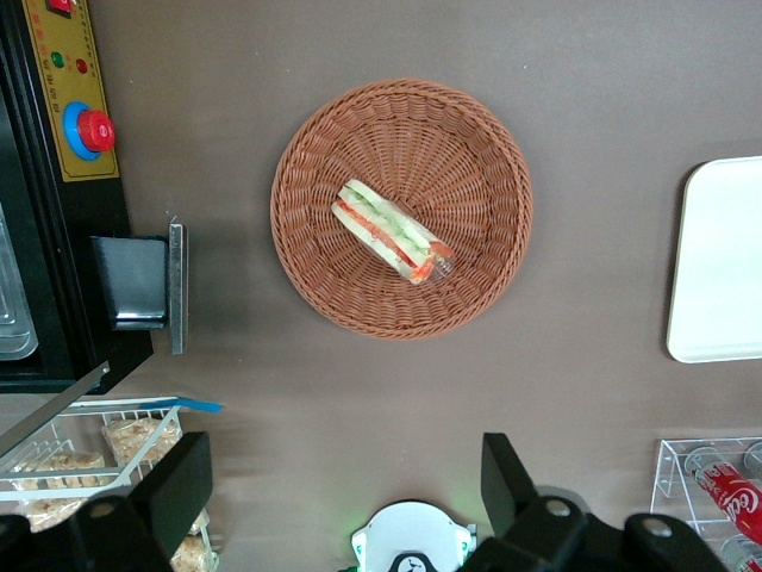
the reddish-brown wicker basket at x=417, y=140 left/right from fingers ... Right 5.2 centimetres.
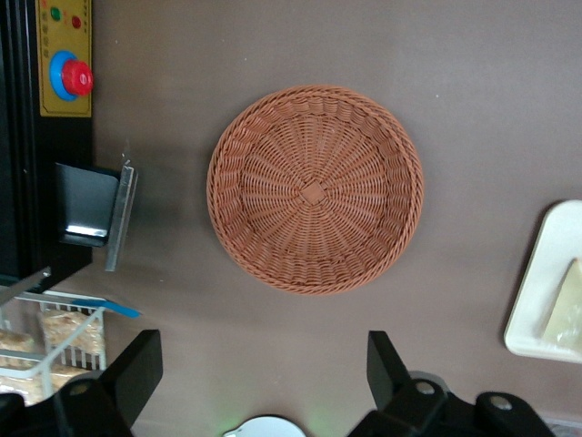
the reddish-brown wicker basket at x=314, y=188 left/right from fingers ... Right 4.4 centimetres.
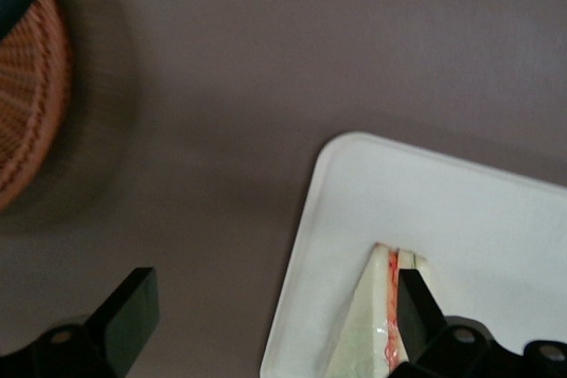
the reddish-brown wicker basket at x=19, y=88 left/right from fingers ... Left 23.0 centimetres.
